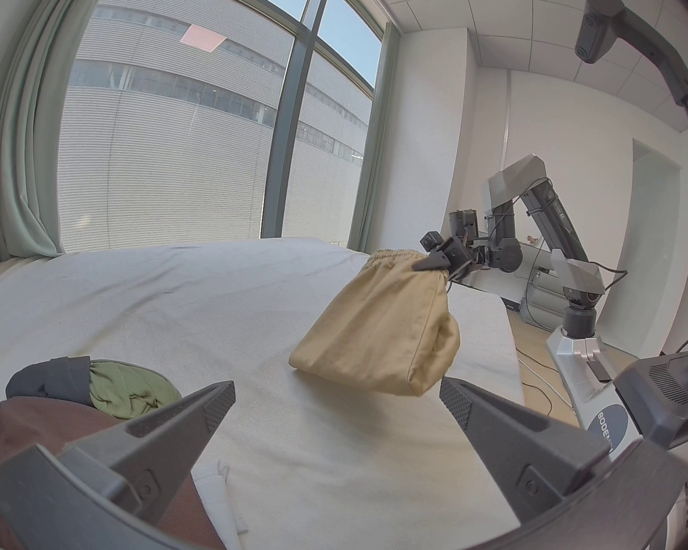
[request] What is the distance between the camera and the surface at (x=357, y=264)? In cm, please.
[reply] 118.3
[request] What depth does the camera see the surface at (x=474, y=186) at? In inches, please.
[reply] 90.1
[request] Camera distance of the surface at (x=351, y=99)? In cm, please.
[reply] 177.9
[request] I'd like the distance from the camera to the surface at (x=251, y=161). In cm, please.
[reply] 130.7
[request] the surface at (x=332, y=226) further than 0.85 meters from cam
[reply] Yes
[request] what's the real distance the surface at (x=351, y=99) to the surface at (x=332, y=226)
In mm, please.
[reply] 1292
